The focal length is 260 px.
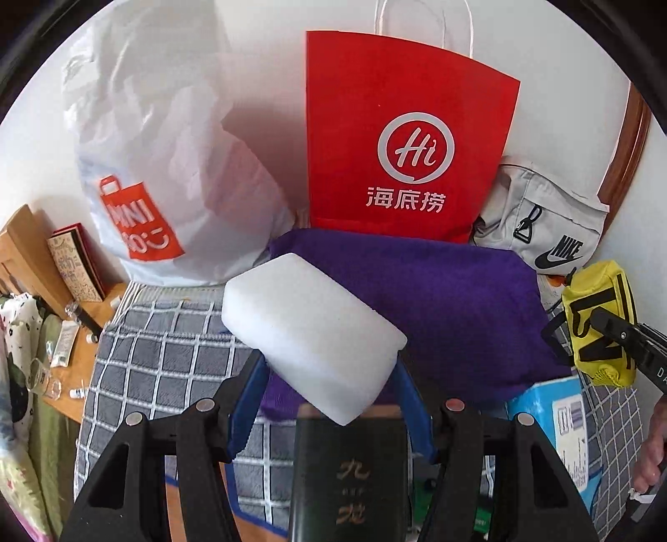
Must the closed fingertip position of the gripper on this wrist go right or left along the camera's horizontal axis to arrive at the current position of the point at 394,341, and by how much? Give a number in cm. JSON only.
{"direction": "right", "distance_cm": 3.0}

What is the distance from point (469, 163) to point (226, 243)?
0.279 meters

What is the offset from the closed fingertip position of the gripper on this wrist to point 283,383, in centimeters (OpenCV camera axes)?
(-3.5, 3.7, 5.5)

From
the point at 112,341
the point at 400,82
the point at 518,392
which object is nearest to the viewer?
the point at 400,82

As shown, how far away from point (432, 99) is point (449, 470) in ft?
0.900

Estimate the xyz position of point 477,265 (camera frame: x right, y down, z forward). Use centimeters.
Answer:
(21.3, -3.5, 32.4)

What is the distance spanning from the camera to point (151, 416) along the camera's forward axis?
19.4cm

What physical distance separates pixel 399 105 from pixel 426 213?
5.54 inches

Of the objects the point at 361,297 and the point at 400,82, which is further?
the point at 361,297

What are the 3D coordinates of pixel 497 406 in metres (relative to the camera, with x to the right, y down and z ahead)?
(0.184, 0.128, 0.216)

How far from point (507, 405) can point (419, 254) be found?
0.220m

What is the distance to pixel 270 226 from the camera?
277 millimetres

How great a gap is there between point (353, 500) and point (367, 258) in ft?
0.862

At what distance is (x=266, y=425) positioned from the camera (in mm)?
204

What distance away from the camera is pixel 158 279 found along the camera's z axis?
0.922ft

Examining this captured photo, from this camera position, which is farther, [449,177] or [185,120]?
[449,177]

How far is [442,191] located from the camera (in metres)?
0.268

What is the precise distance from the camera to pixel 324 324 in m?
0.110

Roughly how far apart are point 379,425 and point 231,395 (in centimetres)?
11.9

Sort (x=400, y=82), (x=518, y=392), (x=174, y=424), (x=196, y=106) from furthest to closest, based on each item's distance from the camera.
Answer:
(x=518, y=392) > (x=400, y=82) > (x=196, y=106) > (x=174, y=424)

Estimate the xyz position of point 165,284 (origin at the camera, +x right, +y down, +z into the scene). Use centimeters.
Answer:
(-21.5, -0.7, 28.7)

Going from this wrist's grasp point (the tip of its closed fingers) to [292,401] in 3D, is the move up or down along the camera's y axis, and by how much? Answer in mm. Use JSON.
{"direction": "down", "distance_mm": 50}

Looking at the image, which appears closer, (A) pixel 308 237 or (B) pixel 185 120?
(B) pixel 185 120

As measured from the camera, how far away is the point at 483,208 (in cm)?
31.5

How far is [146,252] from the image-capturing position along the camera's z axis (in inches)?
8.36

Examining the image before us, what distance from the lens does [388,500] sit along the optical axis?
123 millimetres

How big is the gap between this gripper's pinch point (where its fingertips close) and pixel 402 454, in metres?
0.095
